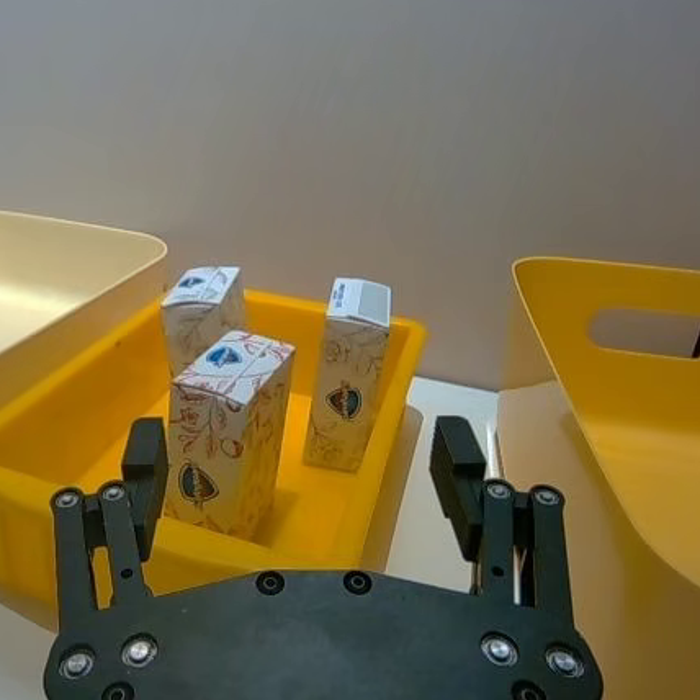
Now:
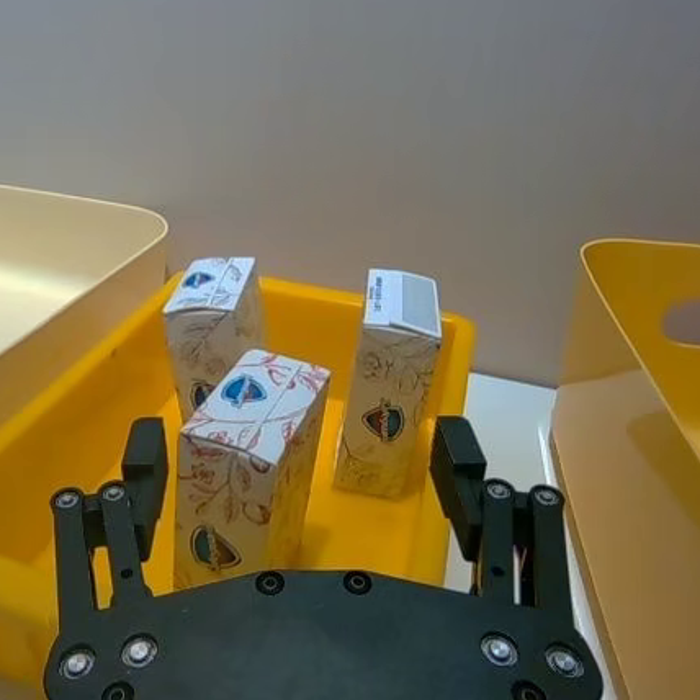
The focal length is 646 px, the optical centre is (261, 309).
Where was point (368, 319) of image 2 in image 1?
[330, 312]
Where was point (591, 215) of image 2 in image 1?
[526, 238]
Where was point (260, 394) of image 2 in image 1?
[237, 359]
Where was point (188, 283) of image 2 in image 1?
[183, 285]
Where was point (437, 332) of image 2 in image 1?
[386, 323]
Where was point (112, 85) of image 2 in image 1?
[121, 127]
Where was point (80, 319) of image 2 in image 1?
[90, 319]
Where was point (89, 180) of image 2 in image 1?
[98, 209]
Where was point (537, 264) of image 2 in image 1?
[483, 281]
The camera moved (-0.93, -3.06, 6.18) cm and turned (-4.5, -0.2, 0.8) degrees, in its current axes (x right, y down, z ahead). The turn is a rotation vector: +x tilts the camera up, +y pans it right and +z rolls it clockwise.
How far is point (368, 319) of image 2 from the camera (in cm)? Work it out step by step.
Match in image 1: (330, 312)
Lens distortion: small
With the camera's turn undone = (330, 312) rotated by (4.5, 0.2, -0.8) degrees = (332, 260)
Parallax in y = 260 - 319 = -59 px
Pixels from centre = 260 - 309 = -49 px
Depth = (focal length × move down - pixels from centre × move ahead) / parallax = (646 × (-3.06) - (-49) × 6.18) / (-59) = (-1976.76 - (-302.82)) / (-59) = -1673.94 / (-59) = 28.4 cm
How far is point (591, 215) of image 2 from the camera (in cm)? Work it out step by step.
Match in image 1: (526, 238)
Lens distortion: small
With the camera's turn undone = (526, 238) rotated by (4.5, 0.2, -0.8) degrees = (530, 182)
Parallax in x = 530 - 591 = -61 px
Pixels from centre = 530 - 261 = 269 px
Depth = (focal length × move right - pixels from centre × move ahead) / parallax = (646 × (-0.93) - 269 × 6.18) / (-61) = (-600.78 - 1662.42) / (-61) = -2263.2 / (-61) = 37.1 cm
